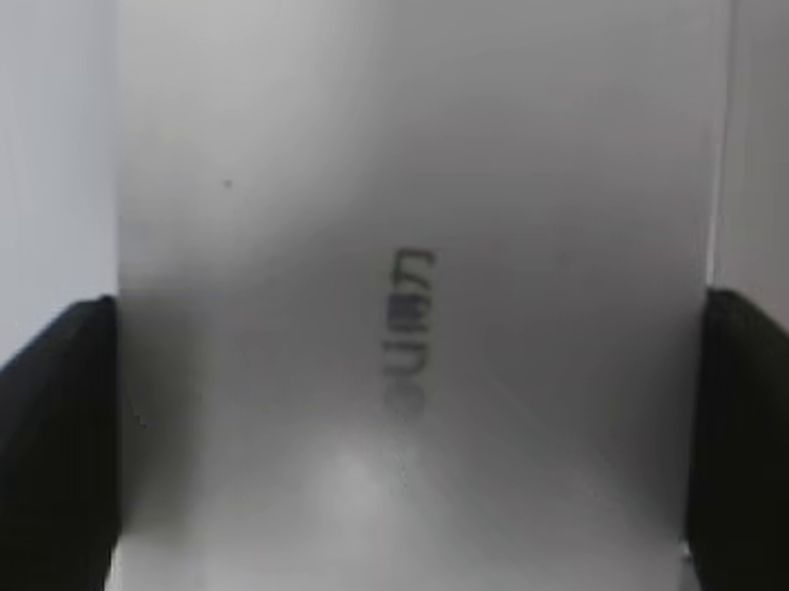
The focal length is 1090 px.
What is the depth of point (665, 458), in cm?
11.2
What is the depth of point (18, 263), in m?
0.188
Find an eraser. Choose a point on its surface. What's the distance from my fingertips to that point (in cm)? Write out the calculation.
Where the fingertips would meet: pixel (401, 367), depth ≈ 12.1 cm
Eraser: pixel (421, 89), depth ≈ 10.6 cm
Ahead = object depth − fingertip depth = 10.6 − 12.1 = -1.5 cm
Right of the fingertips ≈ 0.2 cm
Down from the fingertips ≈ -3.0 cm
Distance = √(ahead² + right² + down²) = √((-1.5)² + 0.2² + (-3.0)²) = 3.4 cm
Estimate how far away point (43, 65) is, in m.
0.184
